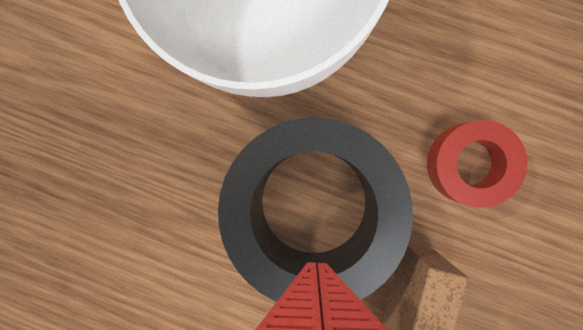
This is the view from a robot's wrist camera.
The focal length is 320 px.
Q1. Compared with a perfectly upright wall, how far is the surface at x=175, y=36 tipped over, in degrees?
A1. ~14 deg

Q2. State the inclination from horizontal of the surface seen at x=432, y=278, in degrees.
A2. ~1 deg

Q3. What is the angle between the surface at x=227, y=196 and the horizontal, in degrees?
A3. ~0 deg

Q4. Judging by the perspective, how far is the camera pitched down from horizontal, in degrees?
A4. ~85 deg

